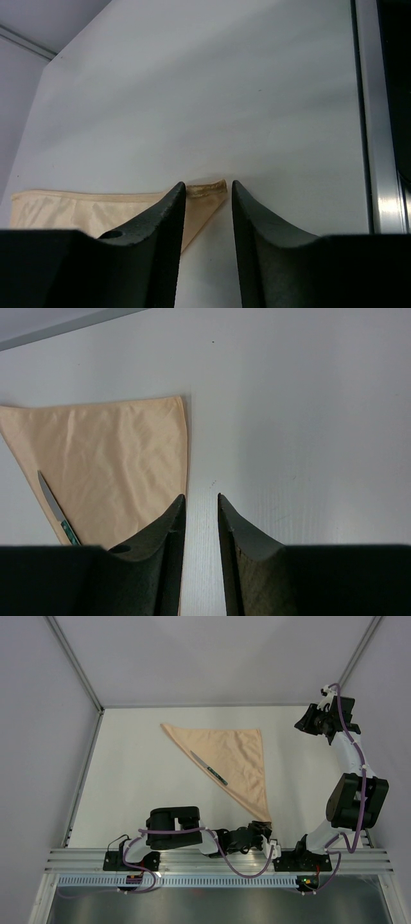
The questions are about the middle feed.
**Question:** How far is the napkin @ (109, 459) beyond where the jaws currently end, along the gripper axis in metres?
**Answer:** 0.196m.

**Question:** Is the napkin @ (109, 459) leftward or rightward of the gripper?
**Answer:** Left.

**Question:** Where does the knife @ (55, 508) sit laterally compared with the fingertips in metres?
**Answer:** Left 0.273m.

